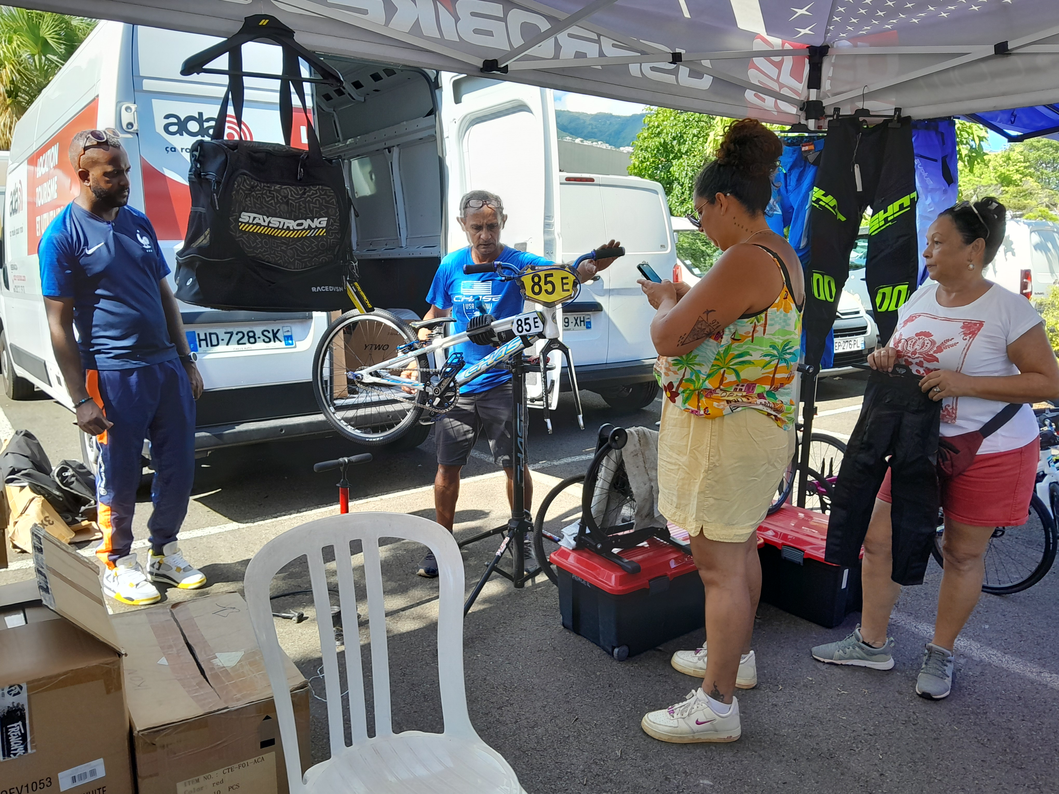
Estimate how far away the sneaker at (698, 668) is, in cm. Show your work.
Opposite edges: (671, 659), (757, 674)
Real size across the view ~ 29.4 cm
Apparent size = sqrt((757 - 671)**2 + (674 - 659)**2) = 87 px
Focal length ~ 790 px
Distance = focal length * real size / apparent size = 790 * 29.4 / 87 = 267.0 cm
